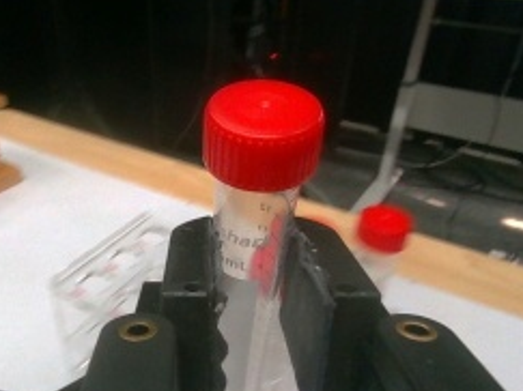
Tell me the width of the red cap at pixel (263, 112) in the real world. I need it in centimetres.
Close to 1.6 centimetres.
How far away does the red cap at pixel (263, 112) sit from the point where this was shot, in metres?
The depth is 0.066 metres.
